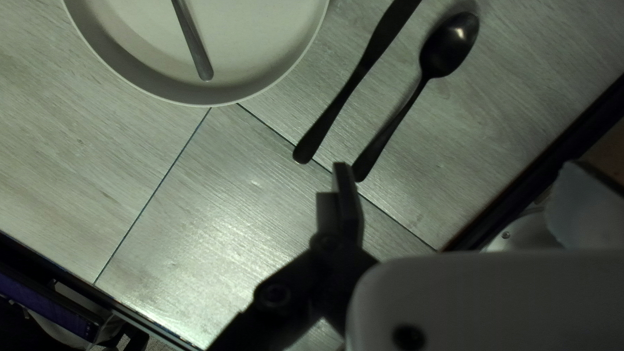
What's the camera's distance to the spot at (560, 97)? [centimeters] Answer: 35.1 cm
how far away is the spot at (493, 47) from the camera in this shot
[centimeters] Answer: 33.8 cm
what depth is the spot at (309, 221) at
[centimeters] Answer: 40.8 cm
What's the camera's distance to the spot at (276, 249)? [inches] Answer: 16.6 in
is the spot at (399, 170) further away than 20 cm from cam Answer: yes
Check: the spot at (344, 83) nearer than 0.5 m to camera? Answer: yes
